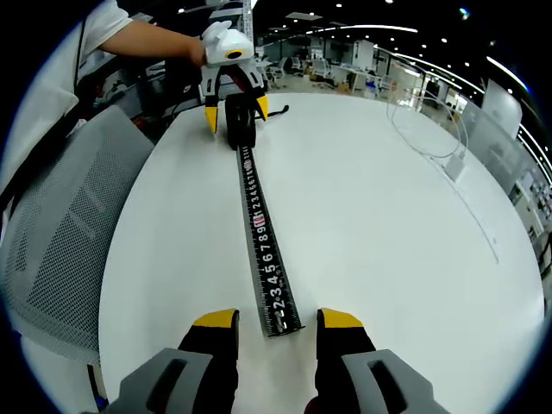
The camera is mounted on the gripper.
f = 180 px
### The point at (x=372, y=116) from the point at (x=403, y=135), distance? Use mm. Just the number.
115

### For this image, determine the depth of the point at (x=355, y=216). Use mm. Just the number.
189

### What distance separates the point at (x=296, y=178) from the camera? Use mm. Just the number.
226

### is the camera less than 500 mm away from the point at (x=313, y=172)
Yes

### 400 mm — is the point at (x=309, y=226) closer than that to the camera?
Yes

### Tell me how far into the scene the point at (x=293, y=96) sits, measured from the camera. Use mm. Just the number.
482

